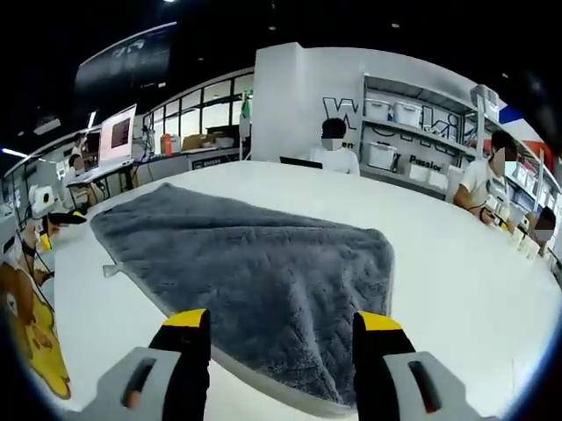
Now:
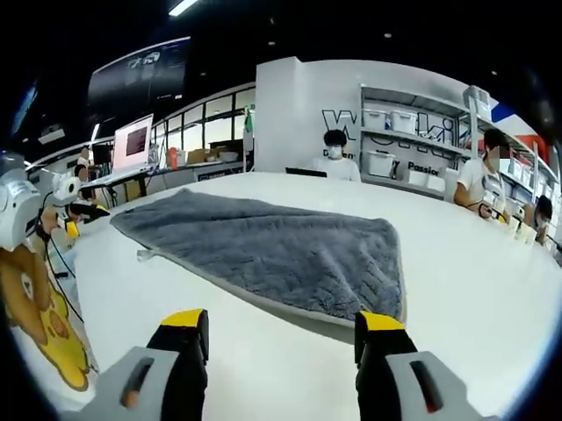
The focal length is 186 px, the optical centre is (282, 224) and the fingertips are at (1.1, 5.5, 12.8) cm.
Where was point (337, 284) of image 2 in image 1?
[297, 341]
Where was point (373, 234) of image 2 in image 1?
[364, 253]
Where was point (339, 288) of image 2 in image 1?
[297, 349]
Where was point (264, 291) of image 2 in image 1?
[213, 337]
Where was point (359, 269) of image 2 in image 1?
[335, 311]
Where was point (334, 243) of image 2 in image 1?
[312, 266]
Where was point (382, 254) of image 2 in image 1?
[369, 286]
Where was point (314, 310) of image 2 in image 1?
[262, 374]
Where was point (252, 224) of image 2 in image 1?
[220, 238]
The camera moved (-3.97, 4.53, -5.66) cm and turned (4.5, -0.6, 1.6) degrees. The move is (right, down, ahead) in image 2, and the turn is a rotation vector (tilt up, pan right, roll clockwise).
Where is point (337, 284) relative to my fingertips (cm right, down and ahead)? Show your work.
Same point in image 1: (297, 341)
Lens distortion: too large to triangulate
Depth ≈ 18.7 cm
Right of the camera ≈ 5.9 cm
Down from the camera ≈ 6.5 cm
From the fingertips = (right, down, depth) - fingertips = (5.9, 6.5, 18.7) - (1.1, 5.5, 12.8) = (4.8, 1.0, 5.9) cm
Between the fingers? no
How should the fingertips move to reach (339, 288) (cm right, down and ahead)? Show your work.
Same point in image 1: (297, 349)
Lens distortion: too large to triangulate
Depth ≈ 18.0 cm
Right of the camera ≈ 5.9 cm
Down from the camera ≈ 6.7 cm
From the fingertips = (right, down, depth) - fingertips = (5.9, 6.7, 18.0) - (1.1, 5.5, 12.8) = (4.8, 1.2, 5.2) cm
Between the fingers? no
